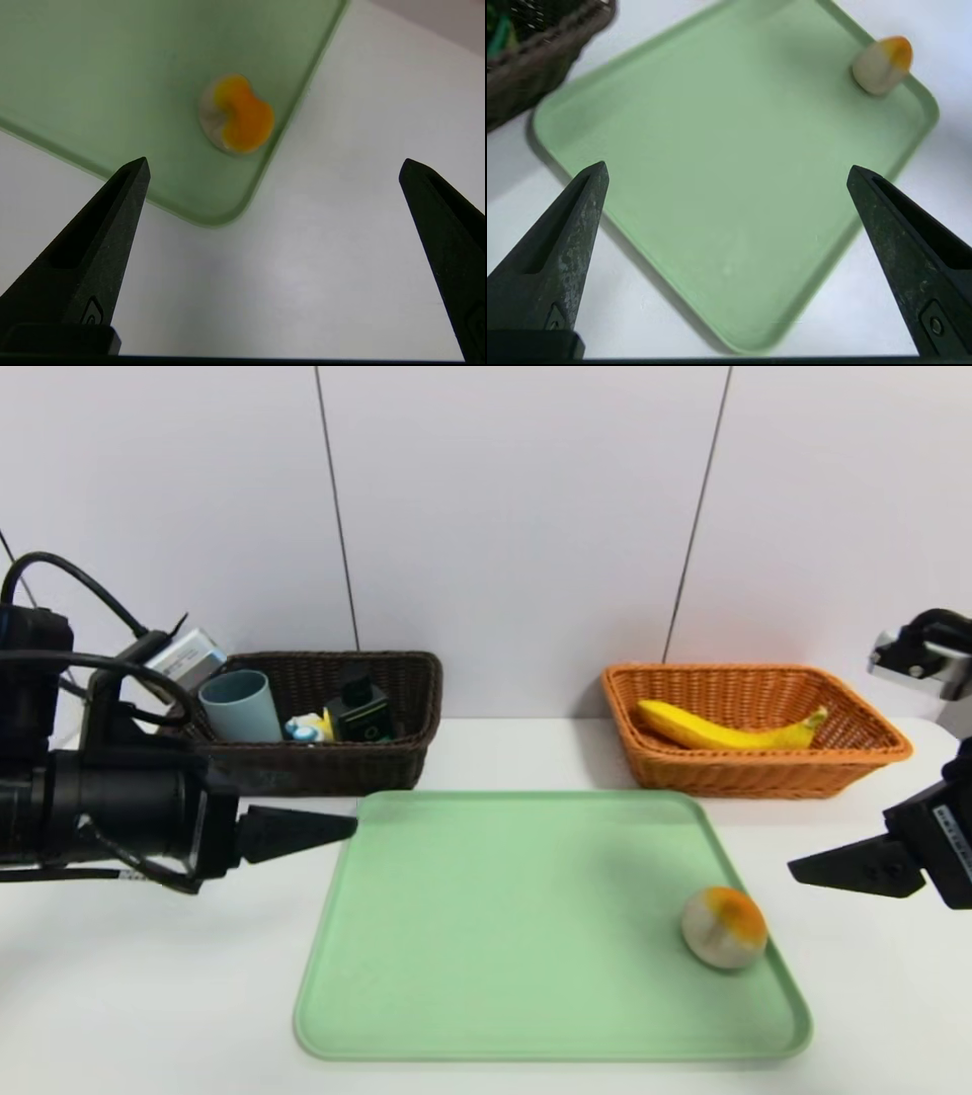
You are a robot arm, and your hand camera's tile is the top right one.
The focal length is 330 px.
depth of the tray near 711,151	29.8cm
depth of the surface at 610,62	28.9cm
lens-to-surface at 616,183 distance	26.0cm
camera-to-surface at 607,130 distance	27.4cm
the surface at 831,124 distance to camera	35.5cm
